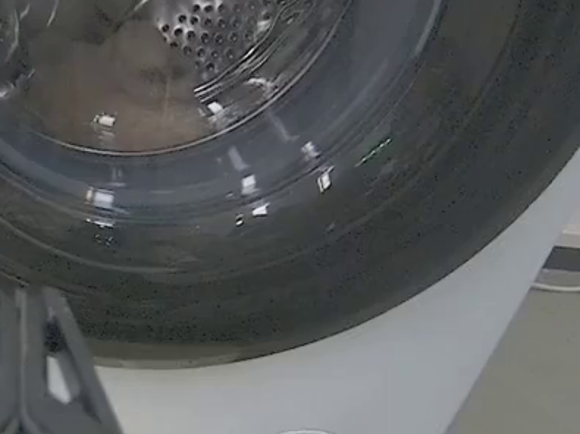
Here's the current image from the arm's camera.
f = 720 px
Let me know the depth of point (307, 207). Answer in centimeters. 48.9 centimeters.
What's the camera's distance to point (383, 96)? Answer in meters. 0.491 meters, roughly.
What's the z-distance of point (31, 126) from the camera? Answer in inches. Around 18.7 inches.
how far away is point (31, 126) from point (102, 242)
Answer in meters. I get 0.096 meters.
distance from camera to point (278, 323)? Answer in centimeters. I'd say 50.3 centimeters.
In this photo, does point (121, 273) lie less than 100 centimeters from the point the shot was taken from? Yep.
